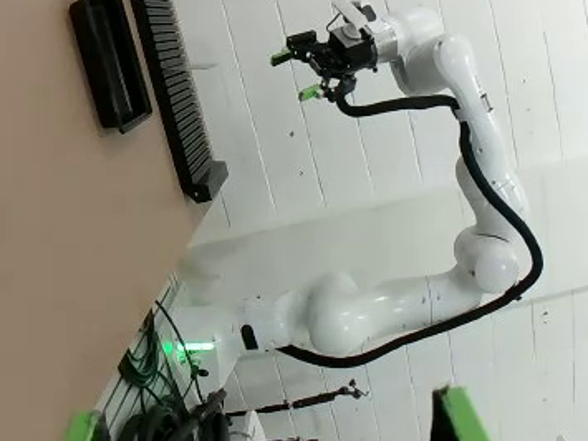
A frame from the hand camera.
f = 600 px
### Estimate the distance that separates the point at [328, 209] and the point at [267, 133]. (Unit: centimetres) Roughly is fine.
About 37 centimetres

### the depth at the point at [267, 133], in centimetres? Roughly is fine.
About 225 centimetres

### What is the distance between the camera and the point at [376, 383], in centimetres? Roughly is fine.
About 257 centimetres

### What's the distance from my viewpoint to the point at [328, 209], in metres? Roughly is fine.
About 2.30 metres

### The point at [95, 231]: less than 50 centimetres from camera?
No

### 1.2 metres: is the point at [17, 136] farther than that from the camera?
No

